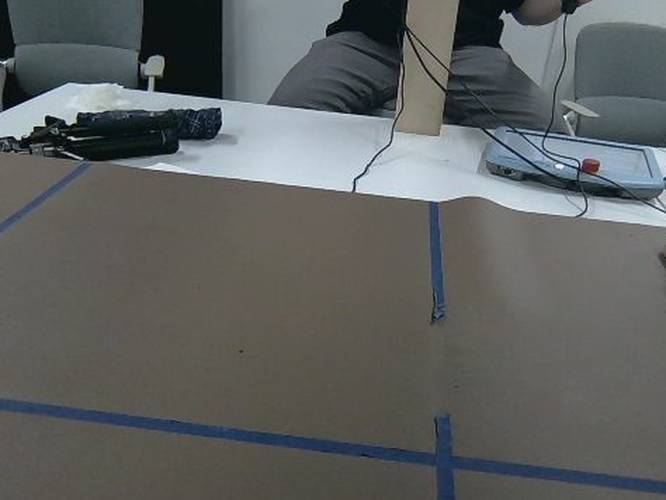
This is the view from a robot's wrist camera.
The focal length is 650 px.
Query: Quick sanity check: the surface at column 658, row 3 more than 400 centimetres out from the camera?
Result: no
Query: Is the surface at column 66, row 34 further back in the scene than the surface at column 284, row 389?
Result: yes
Query: Please identify which of the surface at column 481, row 77 and the surface at column 332, row 357 is nearest the camera.
Result: surface at column 332, row 357
Query: Range to the surface at column 545, row 153? I need it in centimetres. A rough figure will do.
Result: 117
Query: From where this photo was taken, how far away is the surface at column 196, row 441? I need it in centimetres. A rough figure will do.
Result: 39
